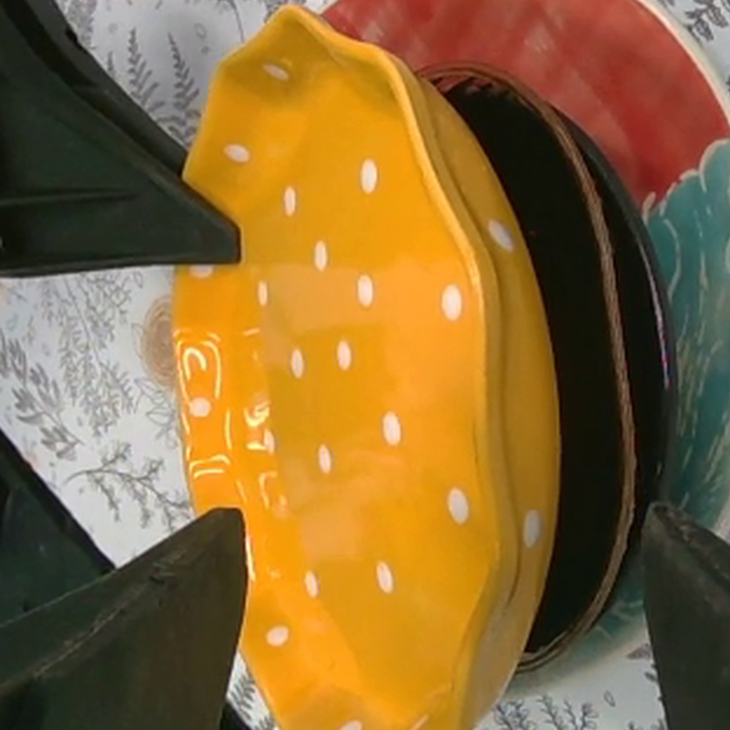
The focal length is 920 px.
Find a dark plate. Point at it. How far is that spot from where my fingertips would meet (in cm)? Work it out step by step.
Where the fingertips would meet: pixel (443, 526), depth ≈ 14.9 cm
Dark plate: pixel (581, 328), depth ≈ 20.3 cm
Ahead = object depth - fingertip depth = 20.3 - 14.9 = 5.4 cm
Right of the fingertips ≈ 3.0 cm
Down from the fingertips ≈ -3.7 cm
Straight-line distance = sqrt(ahead^2 + right^2 + down^2) = sqrt(5.4^2 + 3.0^2 + (-3.7)^2) = 7.2 cm
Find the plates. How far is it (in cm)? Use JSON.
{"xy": [448, 539], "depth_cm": 21.3}
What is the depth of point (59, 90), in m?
0.264
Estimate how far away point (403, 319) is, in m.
0.217
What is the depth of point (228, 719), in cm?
38.0
